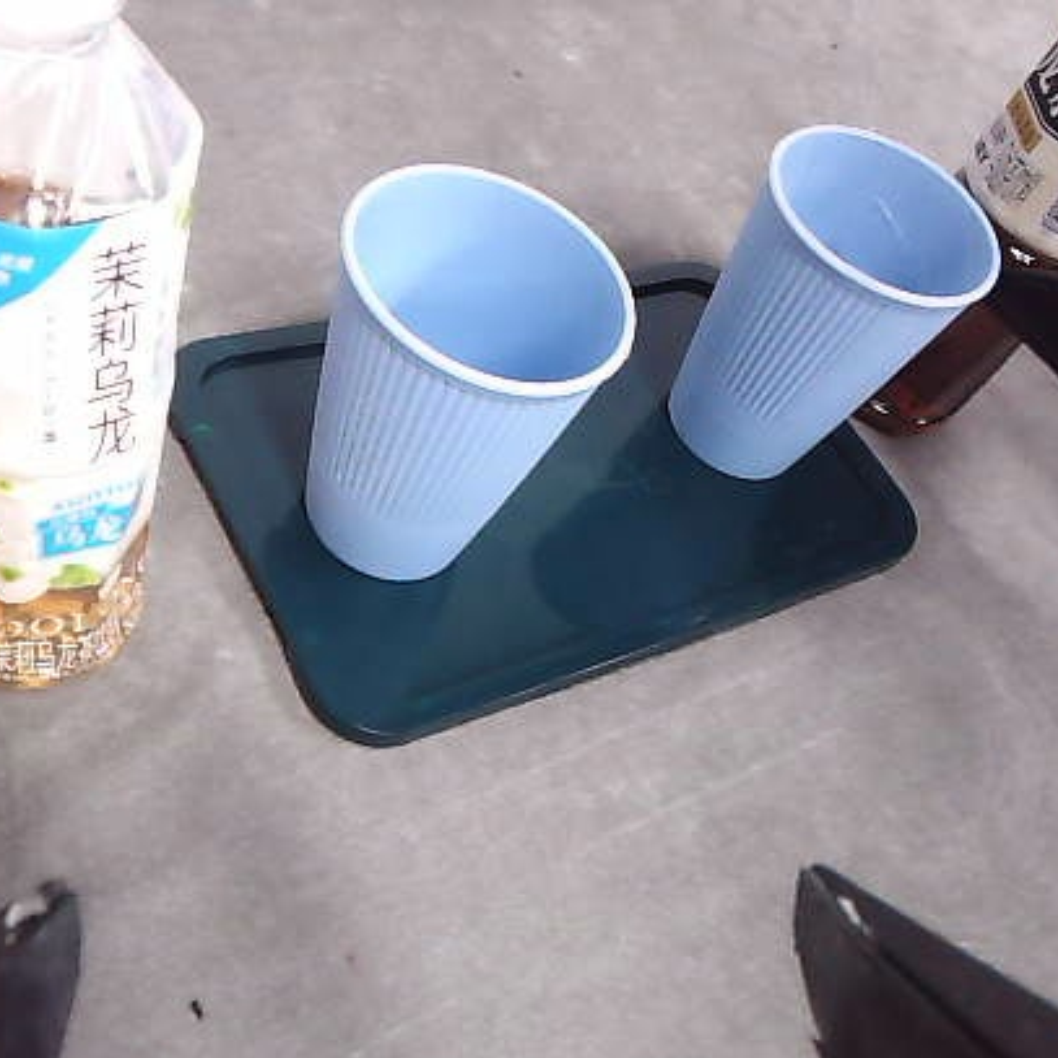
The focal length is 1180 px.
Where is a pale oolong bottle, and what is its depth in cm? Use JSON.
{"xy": [19, 144], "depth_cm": 19.9}
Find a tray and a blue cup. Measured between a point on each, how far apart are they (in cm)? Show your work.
Tray: pixel (625, 552), depth ≈ 42.2 cm
Blue cup: pixel (788, 323), depth ≈ 39.2 cm
Gap in the image plane ≈ 8.9 cm
Depth gap = 42.2 − 39.2 = 3.0 cm
Straight-line distance = √(gap in the image plane² + depth gap²) = √(8.9² + 3.0²) = 9.4 cm
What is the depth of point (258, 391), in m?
0.408
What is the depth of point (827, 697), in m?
0.420
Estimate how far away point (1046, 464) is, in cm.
53.0
